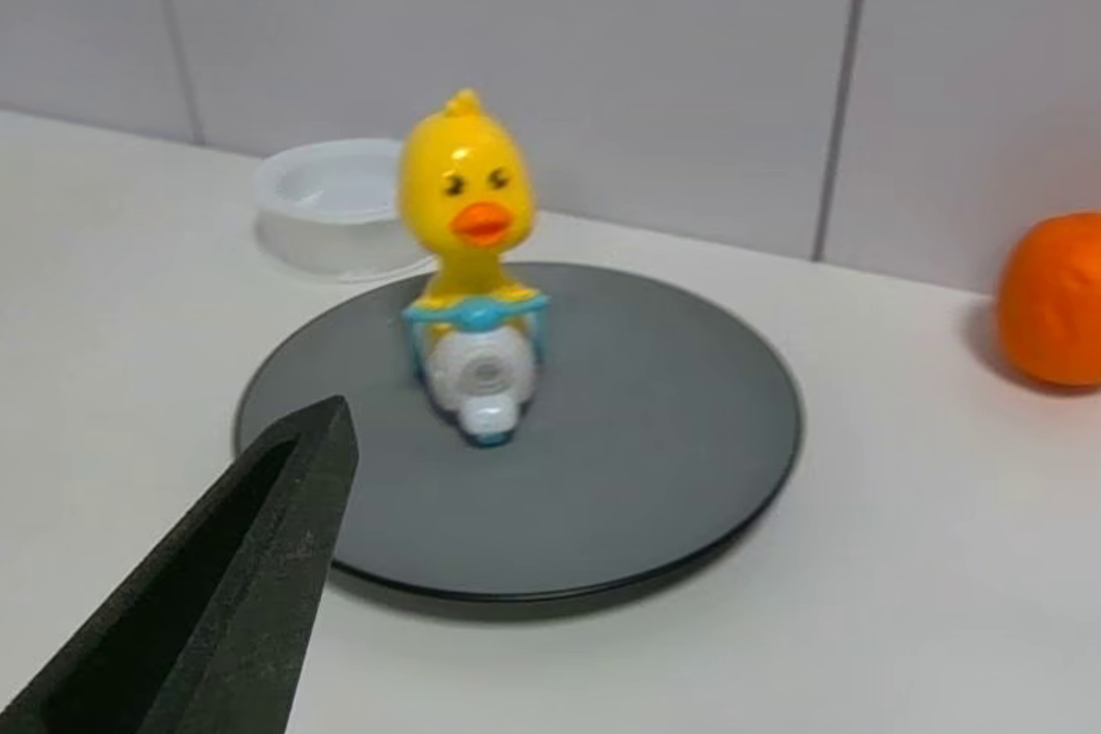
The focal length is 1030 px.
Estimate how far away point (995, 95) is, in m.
0.50
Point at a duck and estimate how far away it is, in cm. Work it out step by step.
Location: (469, 192)
Edges: (455, 96), (477, 296)
Size in the image = sqrt((477 - 455)^2 + (296 - 96)^2) = 201 px
Real size ≈ 7.6 cm
Distance from the camera = focal length * real size / size in the image = 1030 * 7.6 / 201 = 38.9 cm
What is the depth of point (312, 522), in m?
0.11
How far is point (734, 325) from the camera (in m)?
0.48
